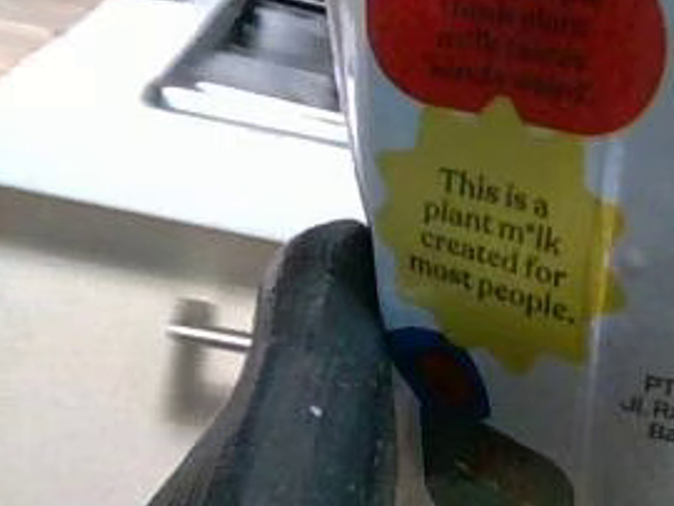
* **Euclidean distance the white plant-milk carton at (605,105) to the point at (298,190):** 39.7 cm
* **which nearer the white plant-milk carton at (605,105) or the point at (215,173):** the white plant-milk carton at (605,105)
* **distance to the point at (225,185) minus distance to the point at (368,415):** 38.7 cm
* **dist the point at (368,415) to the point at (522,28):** 2.7 cm
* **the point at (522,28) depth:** 6.0 cm
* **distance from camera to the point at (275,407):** 6.6 cm
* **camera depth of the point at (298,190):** 45.4 cm
